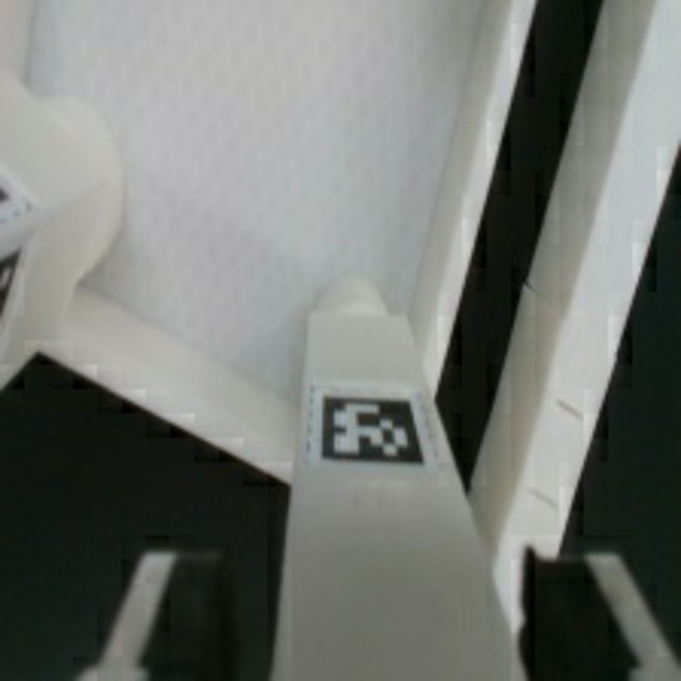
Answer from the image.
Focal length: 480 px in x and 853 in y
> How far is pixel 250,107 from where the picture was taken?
17.0 cm
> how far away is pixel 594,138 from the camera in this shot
16.7 cm
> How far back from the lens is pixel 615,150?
15.6 cm
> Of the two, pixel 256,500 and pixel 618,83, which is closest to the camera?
pixel 618,83
